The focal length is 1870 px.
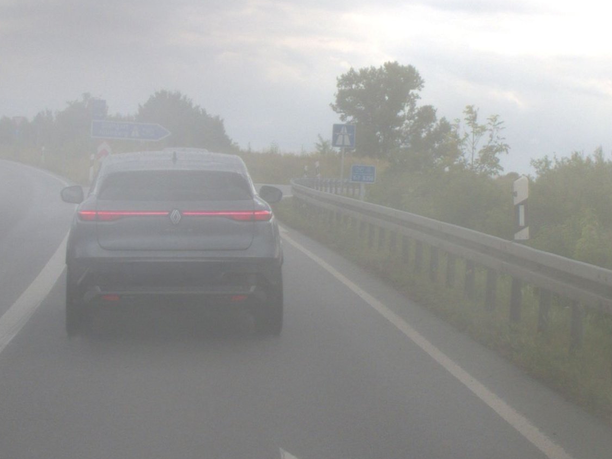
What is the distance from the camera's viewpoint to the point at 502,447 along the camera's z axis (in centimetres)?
965

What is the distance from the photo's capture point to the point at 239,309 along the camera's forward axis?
13955mm

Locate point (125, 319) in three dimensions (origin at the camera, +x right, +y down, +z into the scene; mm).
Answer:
(-1344, 668, 13865)

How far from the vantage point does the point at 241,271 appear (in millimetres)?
13941

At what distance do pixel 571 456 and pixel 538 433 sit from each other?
0.66 m

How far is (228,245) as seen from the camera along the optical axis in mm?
13904

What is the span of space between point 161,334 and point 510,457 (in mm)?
5025

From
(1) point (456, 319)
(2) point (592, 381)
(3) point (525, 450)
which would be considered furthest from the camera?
(1) point (456, 319)

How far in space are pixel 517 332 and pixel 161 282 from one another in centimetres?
364

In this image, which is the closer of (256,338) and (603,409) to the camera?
(603,409)

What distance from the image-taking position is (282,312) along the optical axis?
1396 centimetres

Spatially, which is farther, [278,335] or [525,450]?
[278,335]

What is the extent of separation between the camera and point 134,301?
13886 mm

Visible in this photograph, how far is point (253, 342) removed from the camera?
13.9 m

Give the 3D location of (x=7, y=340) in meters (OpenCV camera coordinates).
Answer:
(-2.29, 0.85, 14.29)

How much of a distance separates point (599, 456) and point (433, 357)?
4.35m

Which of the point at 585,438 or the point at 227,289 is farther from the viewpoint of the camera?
the point at 227,289

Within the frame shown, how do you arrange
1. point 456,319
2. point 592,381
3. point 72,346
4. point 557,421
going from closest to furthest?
1. point 557,421
2. point 592,381
3. point 72,346
4. point 456,319

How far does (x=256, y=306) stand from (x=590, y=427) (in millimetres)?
4049

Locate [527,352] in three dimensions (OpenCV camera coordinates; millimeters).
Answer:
(1709, 942, 14499)

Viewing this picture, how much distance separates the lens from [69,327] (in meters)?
13.8

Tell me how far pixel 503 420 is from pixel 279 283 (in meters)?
3.49

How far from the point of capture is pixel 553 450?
9.65m
